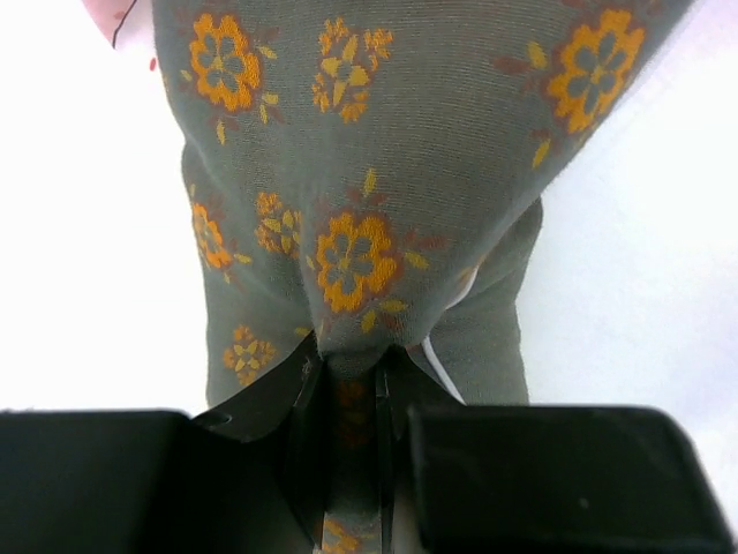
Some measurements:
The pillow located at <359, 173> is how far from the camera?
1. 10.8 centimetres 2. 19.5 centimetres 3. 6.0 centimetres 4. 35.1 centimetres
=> 1
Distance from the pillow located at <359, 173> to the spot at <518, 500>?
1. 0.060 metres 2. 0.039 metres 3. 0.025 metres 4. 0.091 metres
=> 4
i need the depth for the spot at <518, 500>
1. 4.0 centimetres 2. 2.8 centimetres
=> 2
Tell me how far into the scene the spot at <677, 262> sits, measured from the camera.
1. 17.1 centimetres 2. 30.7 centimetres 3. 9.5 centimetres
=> 1
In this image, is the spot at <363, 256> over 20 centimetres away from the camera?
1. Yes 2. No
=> 2
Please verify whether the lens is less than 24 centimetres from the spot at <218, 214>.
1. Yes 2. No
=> 1
